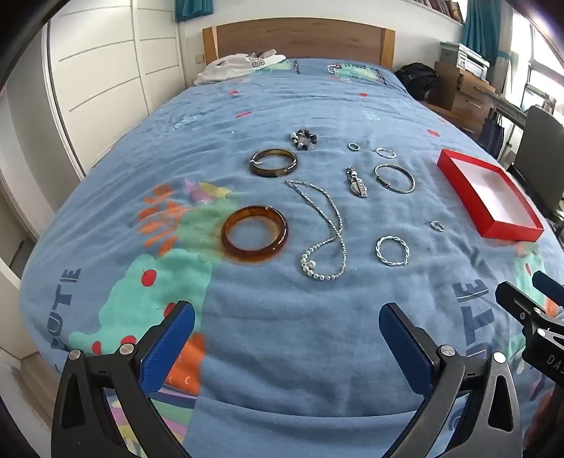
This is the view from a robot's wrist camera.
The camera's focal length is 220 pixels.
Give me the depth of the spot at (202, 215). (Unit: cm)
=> 26.6cm.
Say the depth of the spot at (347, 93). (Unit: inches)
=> 28.6in.
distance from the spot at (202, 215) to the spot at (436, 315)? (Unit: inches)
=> 11.6in.
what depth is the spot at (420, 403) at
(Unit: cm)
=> 11.6cm.
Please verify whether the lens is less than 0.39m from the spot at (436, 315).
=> Yep.
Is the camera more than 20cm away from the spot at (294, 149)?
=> Yep.
